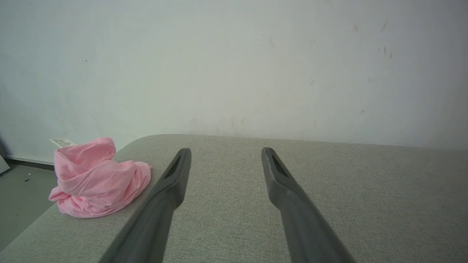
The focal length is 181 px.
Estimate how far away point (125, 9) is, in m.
0.509
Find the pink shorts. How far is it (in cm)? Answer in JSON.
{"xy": [97, 182], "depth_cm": 24.0}
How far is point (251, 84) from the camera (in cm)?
54.4
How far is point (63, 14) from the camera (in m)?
0.546
